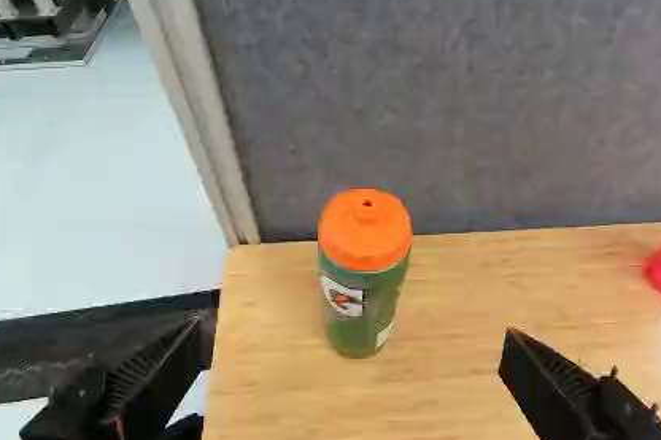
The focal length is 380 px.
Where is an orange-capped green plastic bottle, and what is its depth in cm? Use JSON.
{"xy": [363, 223], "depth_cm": 26.6}
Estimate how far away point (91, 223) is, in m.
1.37
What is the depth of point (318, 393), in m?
0.40
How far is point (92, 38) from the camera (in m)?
2.08
